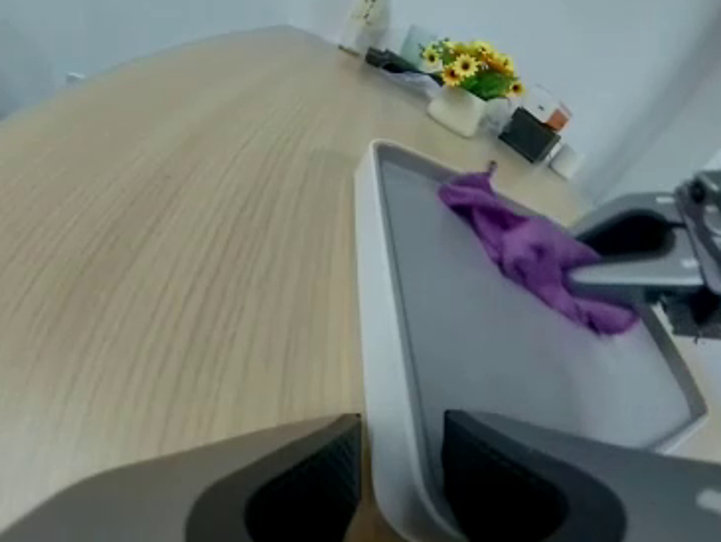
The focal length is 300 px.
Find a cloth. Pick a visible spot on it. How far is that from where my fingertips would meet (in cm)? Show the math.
Where the fingertips would meet: pixel (423, 412), depth ≈ 11.0 cm
Cloth: pixel (524, 238), depth ≈ 20.5 cm
Ahead = object depth − fingertip depth = 20.5 − 11.0 = 9.5 cm
Right of the fingertips ≈ 7.9 cm
Down from the fingertips ≈ -8.0 cm
Distance = √(ahead² + right² + down²) = √(9.5² + 7.9² + (-8.0)²) = 14.7 cm
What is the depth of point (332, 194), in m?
0.209
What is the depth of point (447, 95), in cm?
48.9
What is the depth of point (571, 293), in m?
0.208
